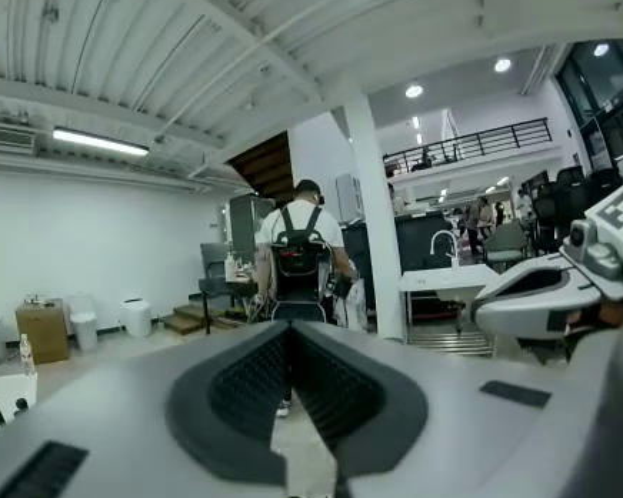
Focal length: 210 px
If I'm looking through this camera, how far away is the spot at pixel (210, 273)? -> Looks like 401 cm.
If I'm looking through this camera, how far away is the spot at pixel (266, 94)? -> Looks like 202 cm.
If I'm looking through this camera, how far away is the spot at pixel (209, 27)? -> Looks like 102 cm.
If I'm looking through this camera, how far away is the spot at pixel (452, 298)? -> Looks like 145 cm.
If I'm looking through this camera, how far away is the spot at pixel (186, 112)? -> Looks like 198 cm.
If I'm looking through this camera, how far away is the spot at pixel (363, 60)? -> Looks like 166 cm.
